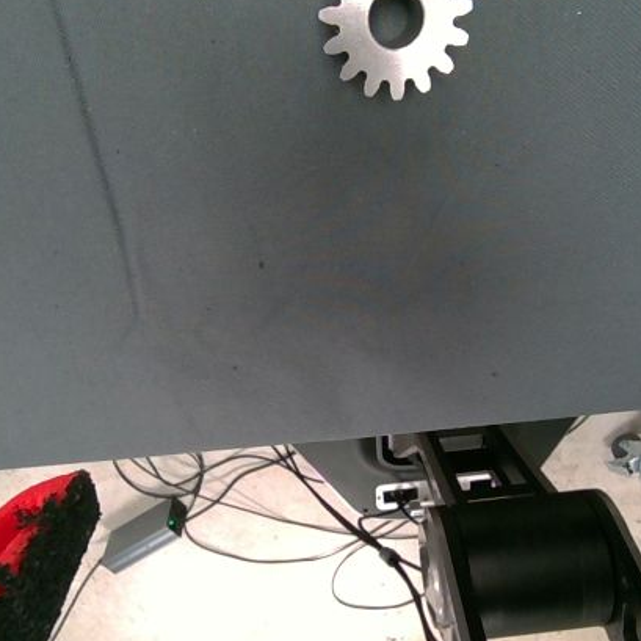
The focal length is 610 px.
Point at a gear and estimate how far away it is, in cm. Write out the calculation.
Position in the image: (383, 65)
Edge pixels: (331, 39), (467, 39)
Span in pixels = 467 - 331 = 136 px
Actual span ≈ 4.1 cm
Depth = focal length * actual span / span in pixels = 610 * 4.1 / 136 = 18.4 cm
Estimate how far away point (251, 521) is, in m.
1.472
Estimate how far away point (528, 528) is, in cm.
52.2
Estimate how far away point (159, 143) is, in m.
0.196
